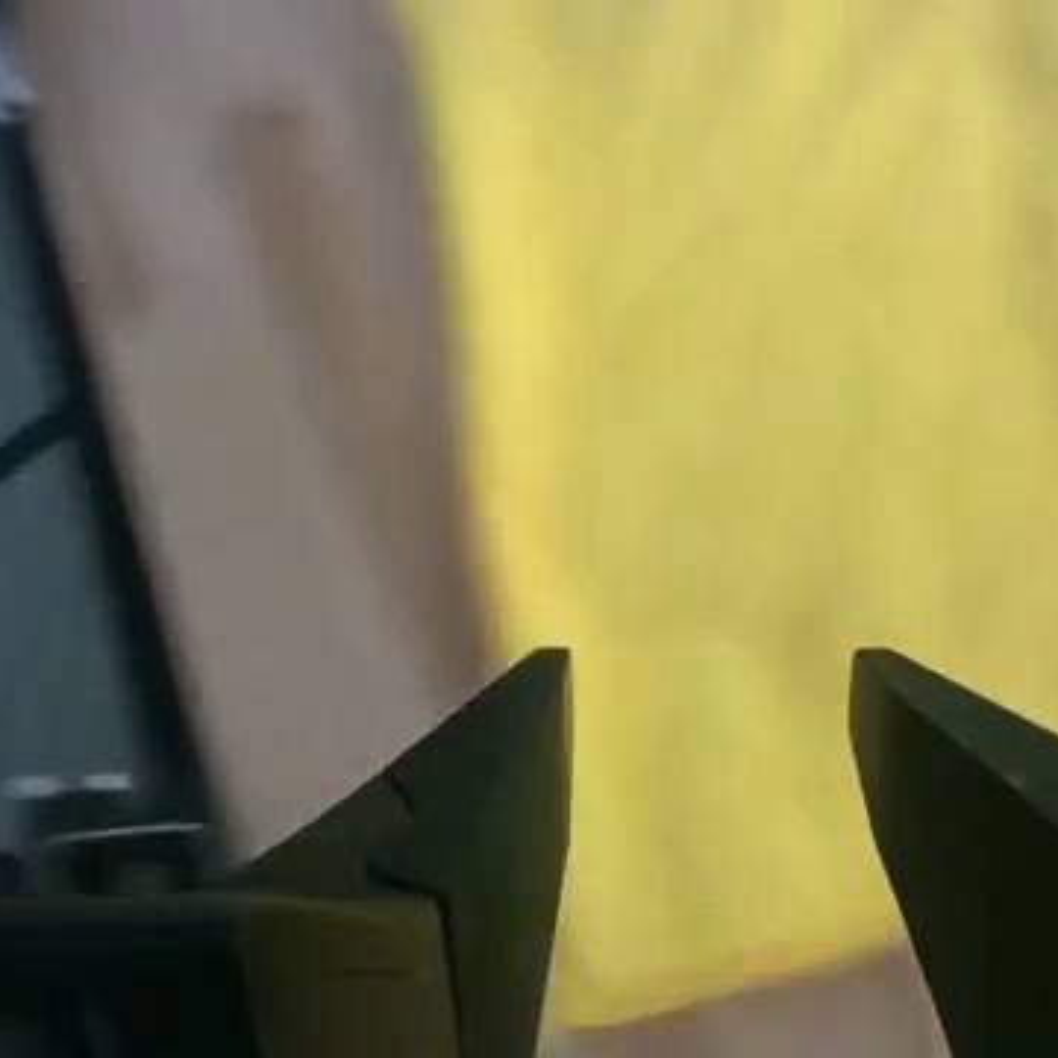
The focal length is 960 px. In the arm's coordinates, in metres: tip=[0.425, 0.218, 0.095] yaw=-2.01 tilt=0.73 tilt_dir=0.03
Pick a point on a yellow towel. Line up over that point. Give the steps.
Yellow towel: at (953, 377)
Where the gripper would land: (879, 739)
Error right in the picture ~ 0.022 m
Error up in the picture ~ 0.079 m
Picture right, in the arm's axes = (cos(yaw), sin(yaw)) = (cos(-2.01), sin(-2.01)) = (-0.425, -0.905)
Picture up, in the arm's axes = (-sin(yaw), cos(yaw)) = (0.905, -0.425)
Move = error right * picture right + error up * picture up = 0.022 * (-0.425, -0.905) + 0.079 * (0.905, -0.425) = (0.062, -0.053) m
Target = tip + move = (0.425, 0.218) + (0.062, -0.053) = (0.487, 0.165) m
Distance to move = sqrt(0.062**2 + (-0.053)**2) = 0.082 m
Lined up to begin with (within 0.02 m)? 0.082 >= 0.02, so no
